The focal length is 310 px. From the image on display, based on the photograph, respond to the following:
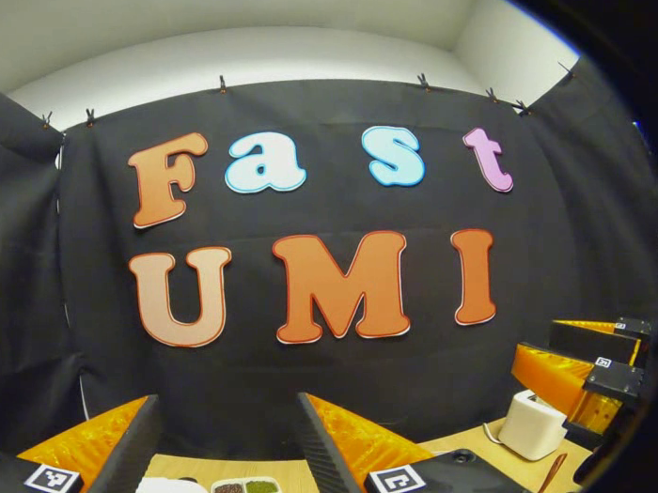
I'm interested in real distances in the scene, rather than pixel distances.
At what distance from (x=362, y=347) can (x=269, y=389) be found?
29.6 cm

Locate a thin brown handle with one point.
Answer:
[551,474]

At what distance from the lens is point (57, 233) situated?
78.1 cm

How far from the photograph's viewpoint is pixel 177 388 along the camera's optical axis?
744 mm

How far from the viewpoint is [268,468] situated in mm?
585

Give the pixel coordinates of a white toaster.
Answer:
(531, 425)

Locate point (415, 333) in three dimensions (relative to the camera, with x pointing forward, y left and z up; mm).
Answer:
(815, -262, -268)

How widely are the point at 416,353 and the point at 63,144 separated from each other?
1618 mm

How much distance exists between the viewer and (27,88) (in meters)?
0.941

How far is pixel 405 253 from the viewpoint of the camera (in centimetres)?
86.8

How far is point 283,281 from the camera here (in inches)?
32.43

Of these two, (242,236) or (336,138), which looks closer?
(242,236)

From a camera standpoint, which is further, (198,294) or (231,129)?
(231,129)

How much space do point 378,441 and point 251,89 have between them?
123.9 cm

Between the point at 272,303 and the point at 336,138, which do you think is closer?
the point at 272,303

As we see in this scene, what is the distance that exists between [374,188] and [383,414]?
758 millimetres

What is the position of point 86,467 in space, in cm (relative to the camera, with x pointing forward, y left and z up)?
(4.5, 6.7, -7.9)

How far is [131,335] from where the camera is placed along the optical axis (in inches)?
32.01

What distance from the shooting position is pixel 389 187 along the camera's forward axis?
0.923 metres
